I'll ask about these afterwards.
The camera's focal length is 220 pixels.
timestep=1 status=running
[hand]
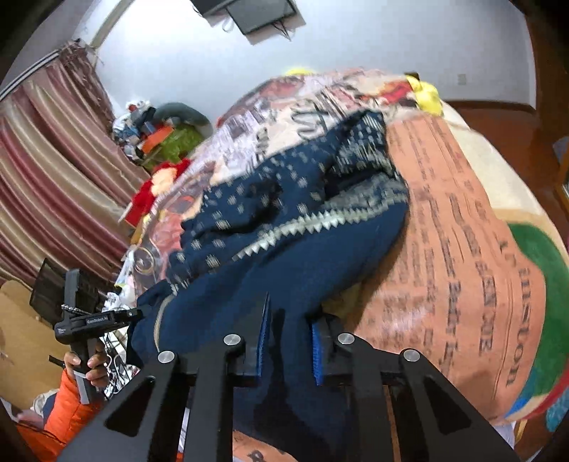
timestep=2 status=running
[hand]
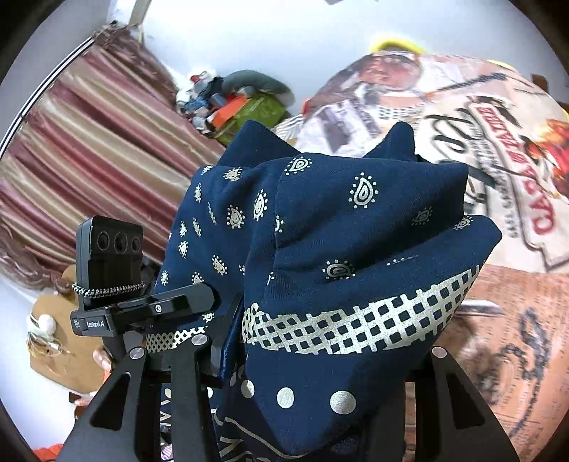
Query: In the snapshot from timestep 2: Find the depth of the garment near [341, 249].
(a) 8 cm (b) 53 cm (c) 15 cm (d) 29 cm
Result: a
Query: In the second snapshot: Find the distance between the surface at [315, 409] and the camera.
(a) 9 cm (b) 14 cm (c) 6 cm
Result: c
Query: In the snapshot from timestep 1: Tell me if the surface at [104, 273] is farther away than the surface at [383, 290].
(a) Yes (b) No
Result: a
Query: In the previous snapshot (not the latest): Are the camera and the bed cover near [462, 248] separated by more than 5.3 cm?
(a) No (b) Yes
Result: b
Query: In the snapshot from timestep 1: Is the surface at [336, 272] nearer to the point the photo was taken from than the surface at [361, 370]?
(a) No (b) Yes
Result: a
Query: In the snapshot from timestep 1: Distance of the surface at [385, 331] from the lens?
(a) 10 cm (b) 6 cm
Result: a
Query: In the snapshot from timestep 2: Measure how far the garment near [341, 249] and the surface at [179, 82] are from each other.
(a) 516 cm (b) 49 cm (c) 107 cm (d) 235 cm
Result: d
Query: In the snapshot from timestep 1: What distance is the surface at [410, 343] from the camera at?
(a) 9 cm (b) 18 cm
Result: a
